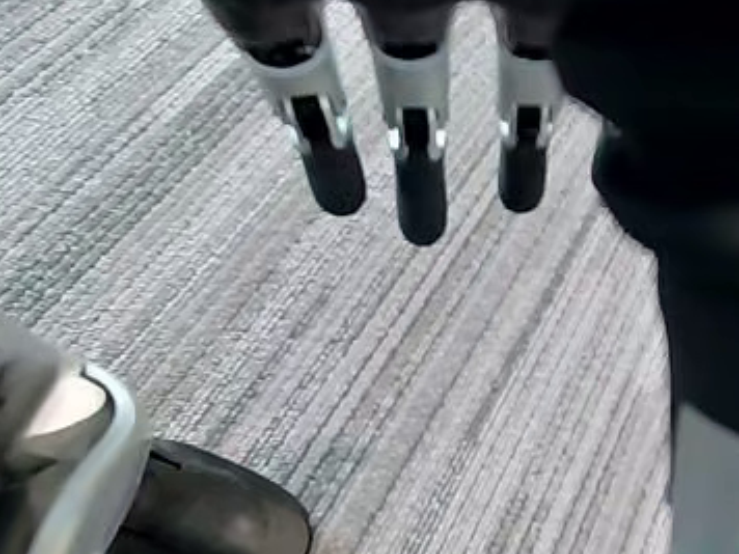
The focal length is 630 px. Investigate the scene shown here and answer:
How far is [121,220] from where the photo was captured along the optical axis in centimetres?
45.0

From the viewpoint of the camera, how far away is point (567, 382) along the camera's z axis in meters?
0.450

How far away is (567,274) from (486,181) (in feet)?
0.329

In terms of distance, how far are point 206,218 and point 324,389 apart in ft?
0.465

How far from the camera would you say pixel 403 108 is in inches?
5.85

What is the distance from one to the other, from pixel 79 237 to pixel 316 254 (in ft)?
0.471

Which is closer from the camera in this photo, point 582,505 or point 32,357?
point 32,357

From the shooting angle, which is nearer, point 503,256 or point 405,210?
point 405,210

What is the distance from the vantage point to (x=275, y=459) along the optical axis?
0.395 m

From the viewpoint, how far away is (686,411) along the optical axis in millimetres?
60

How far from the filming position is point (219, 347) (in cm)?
42.2

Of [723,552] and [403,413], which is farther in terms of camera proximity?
[403,413]

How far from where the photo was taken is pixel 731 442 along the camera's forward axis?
0.185 feet

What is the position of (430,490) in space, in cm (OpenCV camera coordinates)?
(4.0, 14.0, 40.1)

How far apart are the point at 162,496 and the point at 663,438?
34.7 cm

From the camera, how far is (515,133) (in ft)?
0.441

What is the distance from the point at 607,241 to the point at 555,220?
0.050 meters

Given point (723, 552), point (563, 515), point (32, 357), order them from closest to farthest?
point (723, 552)
point (32, 357)
point (563, 515)

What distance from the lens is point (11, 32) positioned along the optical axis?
0.492 m

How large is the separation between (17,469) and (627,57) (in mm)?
94

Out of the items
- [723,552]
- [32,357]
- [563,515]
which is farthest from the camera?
[563,515]

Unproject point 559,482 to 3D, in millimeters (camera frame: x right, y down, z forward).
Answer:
(133, 144, 417)

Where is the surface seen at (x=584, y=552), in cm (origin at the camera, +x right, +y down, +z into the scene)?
(14.6, 19.0, 39.9)
